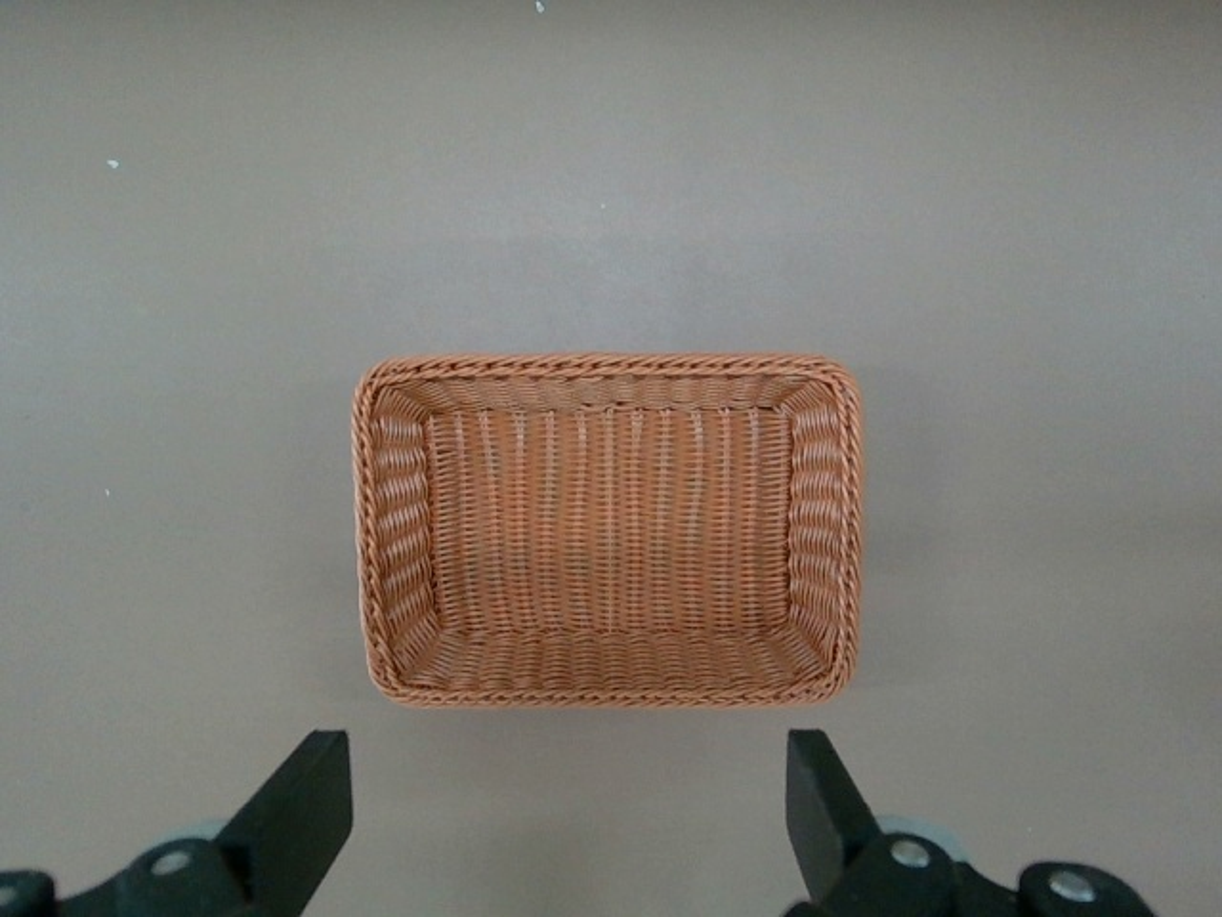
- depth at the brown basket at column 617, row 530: 56.1 cm
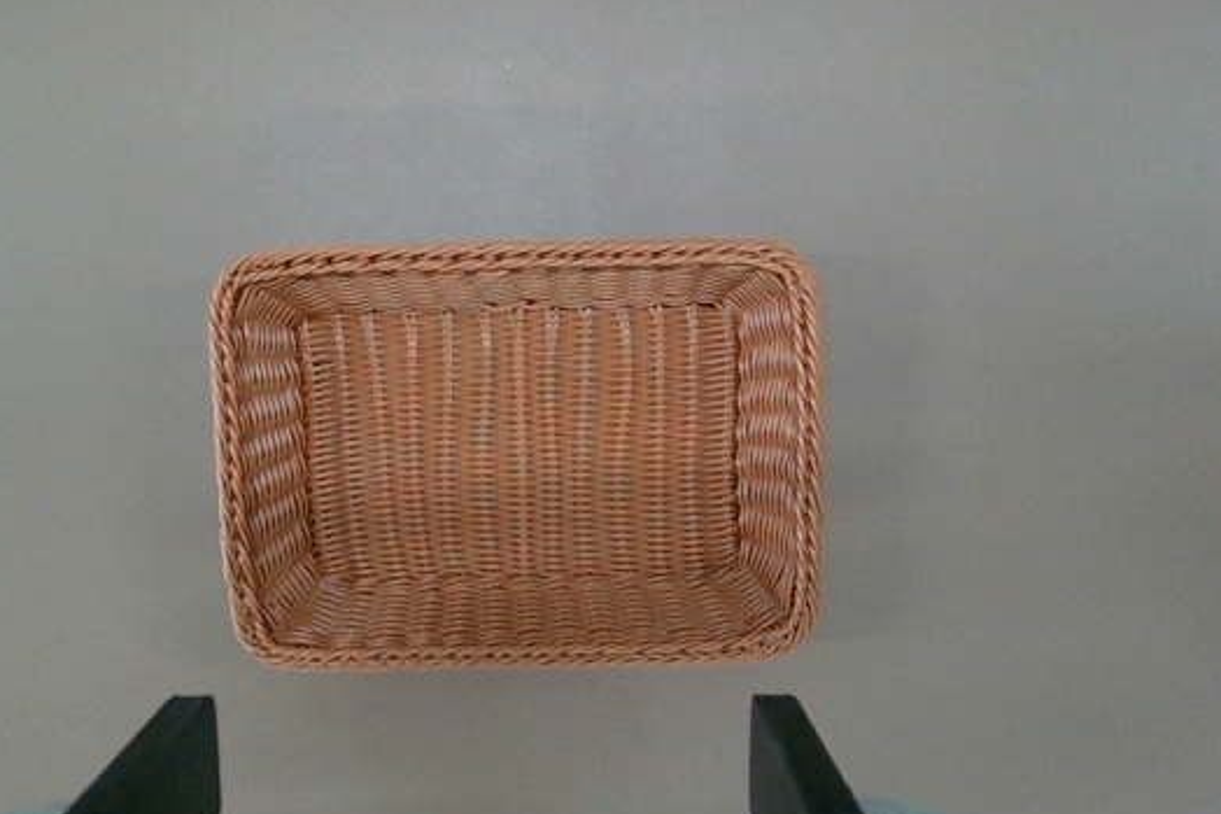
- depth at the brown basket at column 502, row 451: 57.0 cm
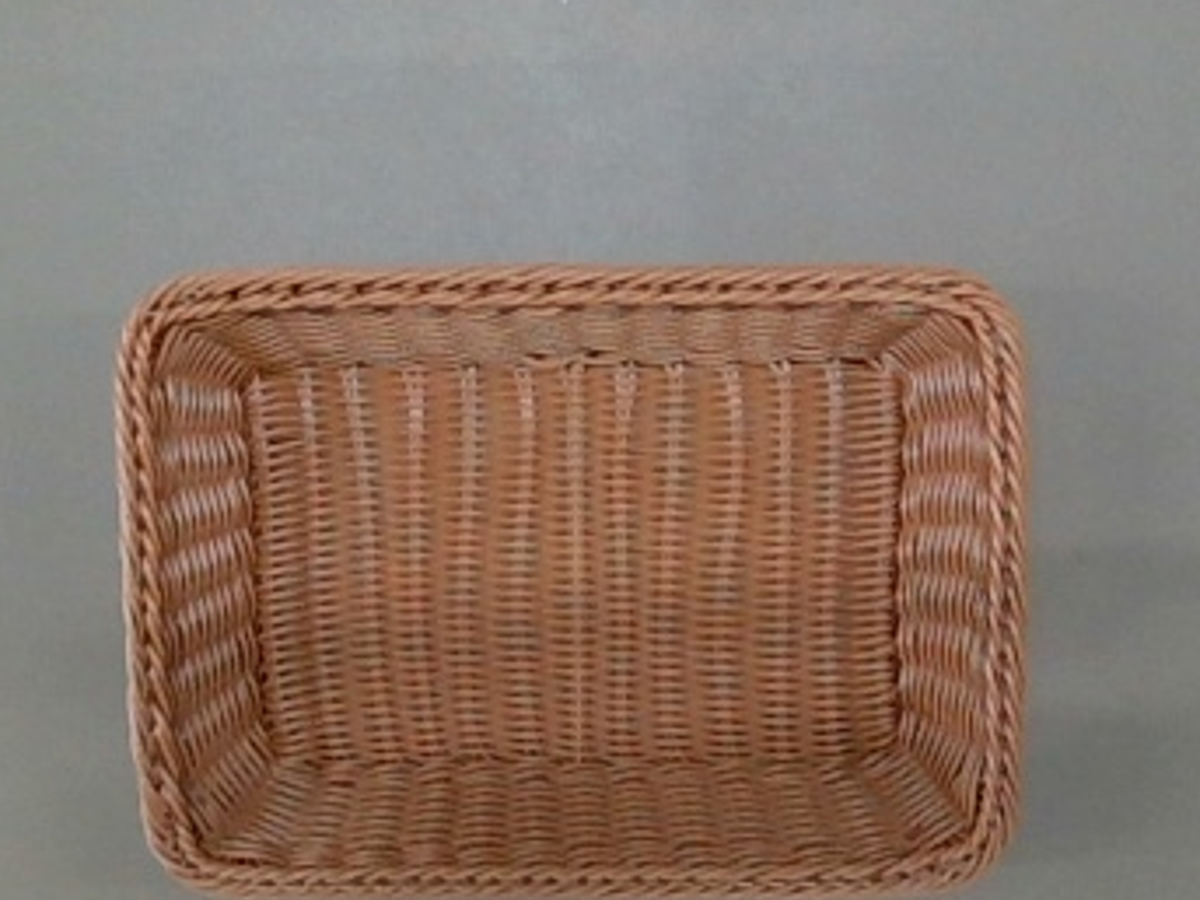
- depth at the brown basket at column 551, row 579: 57.5 cm
